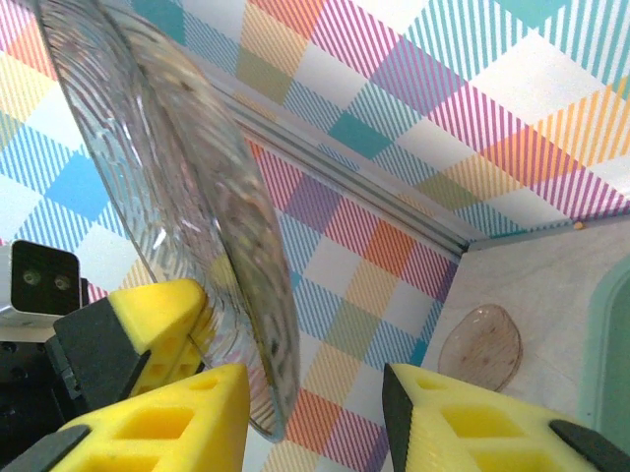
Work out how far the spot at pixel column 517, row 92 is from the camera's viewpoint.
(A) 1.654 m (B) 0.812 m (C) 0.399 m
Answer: (C) 0.399 m
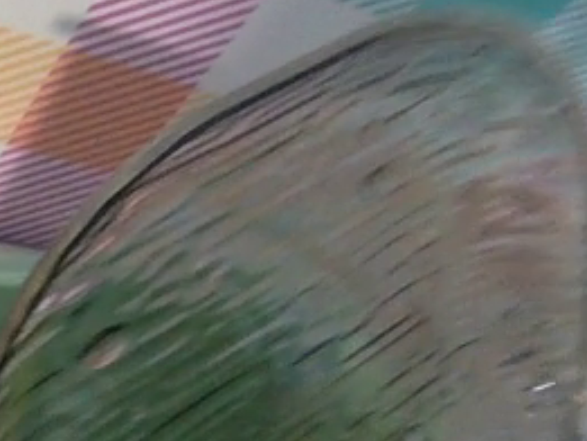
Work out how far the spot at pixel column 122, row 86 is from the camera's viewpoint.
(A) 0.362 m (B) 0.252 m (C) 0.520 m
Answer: (C) 0.520 m
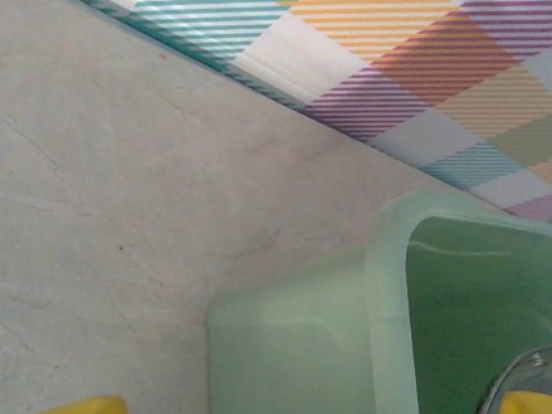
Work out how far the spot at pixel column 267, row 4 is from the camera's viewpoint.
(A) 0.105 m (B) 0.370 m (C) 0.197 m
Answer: (B) 0.370 m
